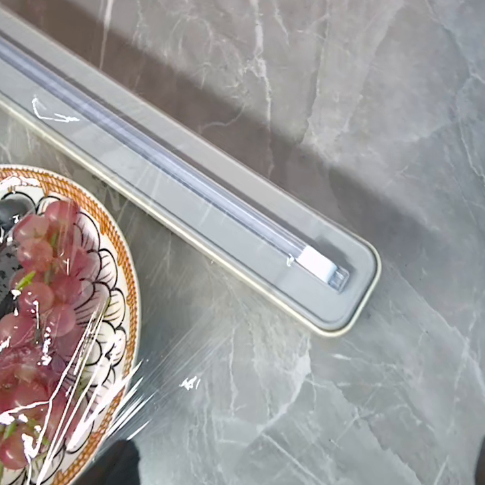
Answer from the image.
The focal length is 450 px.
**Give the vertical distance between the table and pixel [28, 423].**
~3.6 centimeters

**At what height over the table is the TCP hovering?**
~20.0 centimeters

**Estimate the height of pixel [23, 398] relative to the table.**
~4.0 centimeters

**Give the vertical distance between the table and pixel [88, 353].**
~1.7 centimeters

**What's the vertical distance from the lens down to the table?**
~30.6 centimeters

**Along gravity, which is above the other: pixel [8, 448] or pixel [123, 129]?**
Pixel [123, 129]

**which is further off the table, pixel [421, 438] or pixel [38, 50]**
Pixel [38, 50]

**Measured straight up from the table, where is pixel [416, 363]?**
~0.0 centimeters

